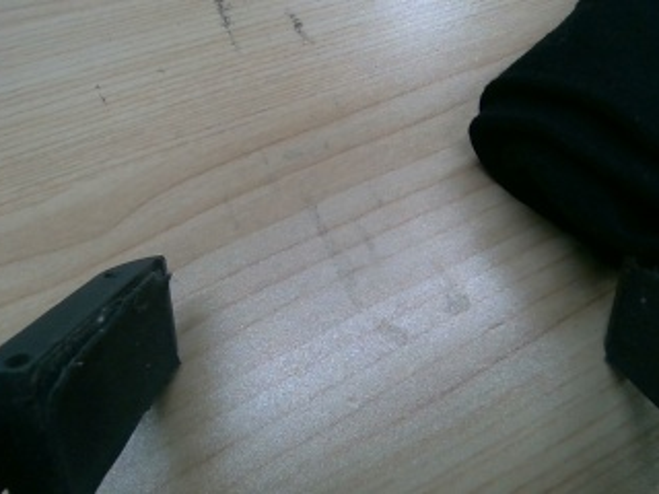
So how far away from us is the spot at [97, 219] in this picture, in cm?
approximately 11.5 cm
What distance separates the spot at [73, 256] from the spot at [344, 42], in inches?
approximately 3.9 in
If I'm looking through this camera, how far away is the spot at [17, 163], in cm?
approximately 12.4 cm
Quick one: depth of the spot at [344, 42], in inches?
approximately 5.5 in
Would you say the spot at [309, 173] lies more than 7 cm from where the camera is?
yep
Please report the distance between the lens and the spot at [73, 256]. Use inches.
approximately 4.4 in
